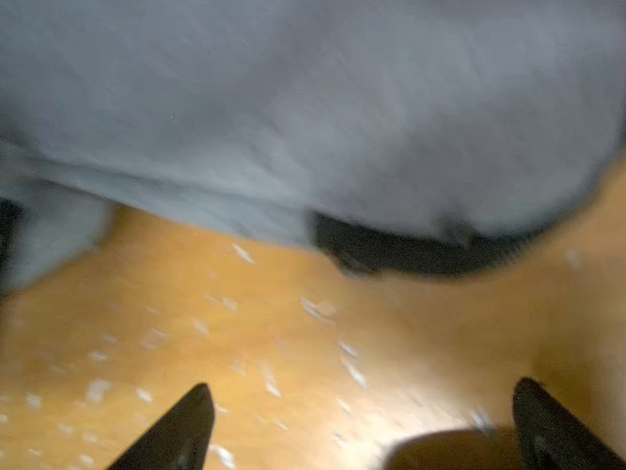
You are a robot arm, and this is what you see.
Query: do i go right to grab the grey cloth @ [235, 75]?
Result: no
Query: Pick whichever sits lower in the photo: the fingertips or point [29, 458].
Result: point [29, 458]
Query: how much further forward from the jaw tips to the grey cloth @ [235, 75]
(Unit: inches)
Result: 3.1
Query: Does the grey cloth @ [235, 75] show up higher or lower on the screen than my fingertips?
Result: higher
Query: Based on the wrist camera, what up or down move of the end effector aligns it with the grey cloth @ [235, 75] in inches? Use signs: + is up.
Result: 3.0
